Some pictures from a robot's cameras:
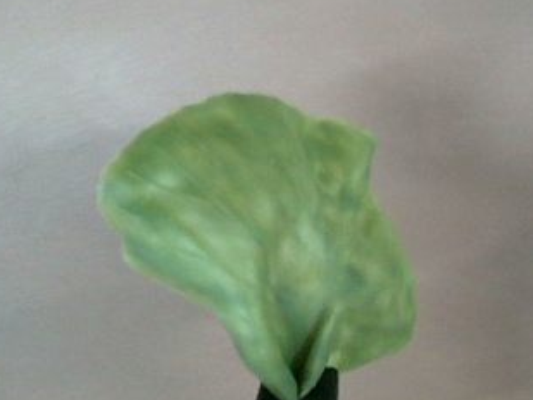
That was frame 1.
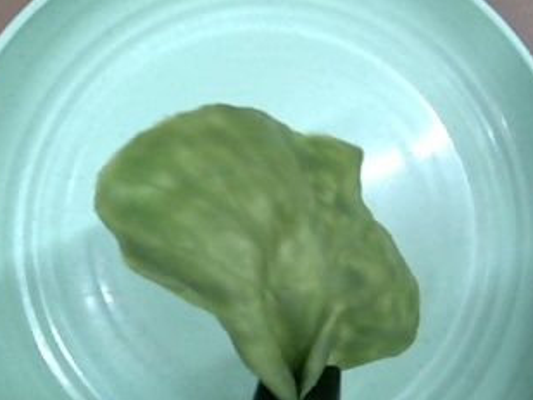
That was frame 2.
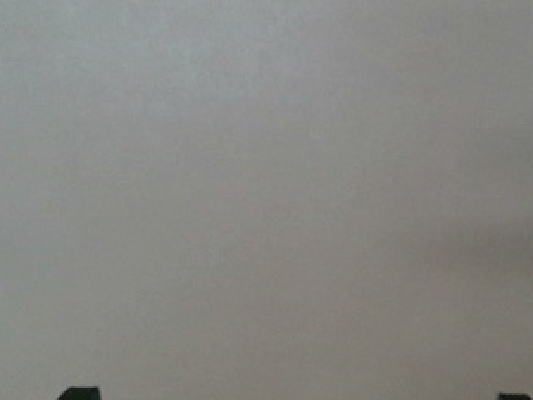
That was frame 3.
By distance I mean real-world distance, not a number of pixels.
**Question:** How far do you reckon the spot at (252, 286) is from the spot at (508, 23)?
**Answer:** 13.2 inches.

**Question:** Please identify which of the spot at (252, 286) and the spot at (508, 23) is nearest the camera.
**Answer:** The spot at (508, 23).

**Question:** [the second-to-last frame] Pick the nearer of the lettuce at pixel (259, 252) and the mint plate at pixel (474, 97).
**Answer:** The lettuce.

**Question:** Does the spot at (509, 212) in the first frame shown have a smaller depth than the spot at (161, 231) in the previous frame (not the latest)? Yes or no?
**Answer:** No.

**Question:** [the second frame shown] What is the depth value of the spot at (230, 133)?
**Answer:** 5.4 inches.

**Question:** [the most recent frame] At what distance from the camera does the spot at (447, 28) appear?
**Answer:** 22.4 inches.

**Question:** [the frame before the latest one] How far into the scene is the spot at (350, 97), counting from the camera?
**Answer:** 9.1 inches.

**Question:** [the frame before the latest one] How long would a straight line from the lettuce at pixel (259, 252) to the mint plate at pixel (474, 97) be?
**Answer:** 4.9 inches.

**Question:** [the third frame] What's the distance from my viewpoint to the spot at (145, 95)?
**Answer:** 24.8 inches.

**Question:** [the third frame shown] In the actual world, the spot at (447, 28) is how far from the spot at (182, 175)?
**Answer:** 10.9 inches.

